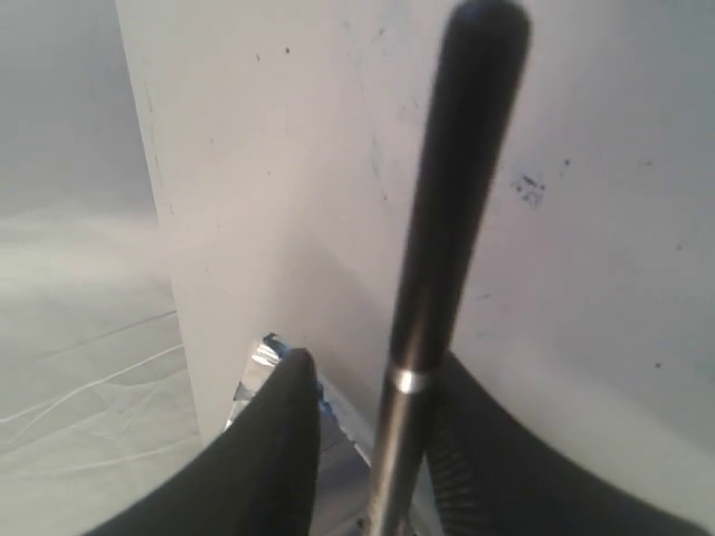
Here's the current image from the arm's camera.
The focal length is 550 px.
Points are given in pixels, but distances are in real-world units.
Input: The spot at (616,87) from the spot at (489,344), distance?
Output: 2.7 in
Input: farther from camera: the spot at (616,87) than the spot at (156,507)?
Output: Yes
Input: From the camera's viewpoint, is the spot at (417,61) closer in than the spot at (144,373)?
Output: Yes
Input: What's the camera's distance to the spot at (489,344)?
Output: 5.4 in
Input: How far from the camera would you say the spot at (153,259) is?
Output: 21.0 in
